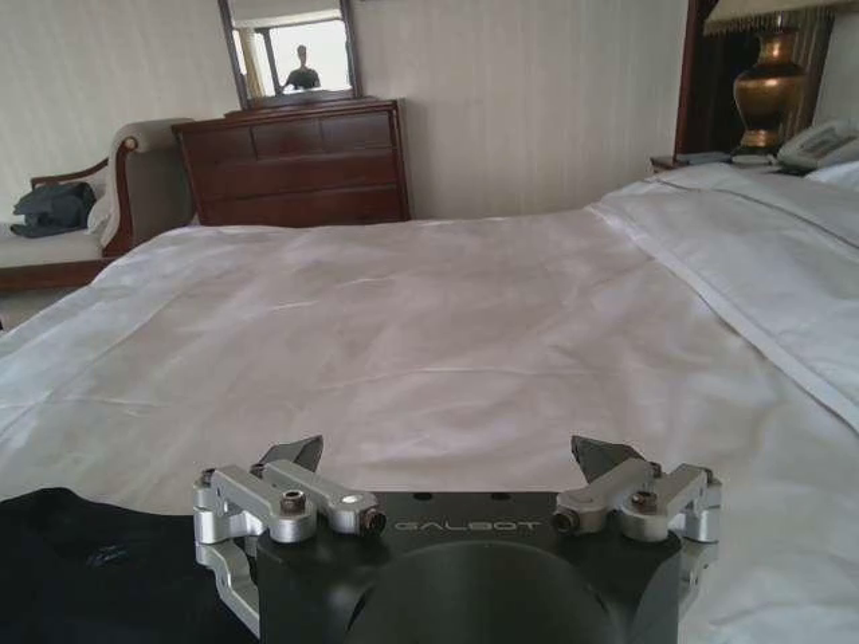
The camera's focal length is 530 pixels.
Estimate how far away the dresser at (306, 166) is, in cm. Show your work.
Physical size ≈ 113.0 cm
Edge pixels: (190, 178), (402, 157)
Apparent size = √((402 - 190)² + (178 - 157)²) = 213 px
Distance = focal length · physical size / apparent size = 530 · 113.0 / 213 = 281.2 cm
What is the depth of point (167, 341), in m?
0.75
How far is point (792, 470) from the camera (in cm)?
42.2
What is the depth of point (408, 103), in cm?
304.3
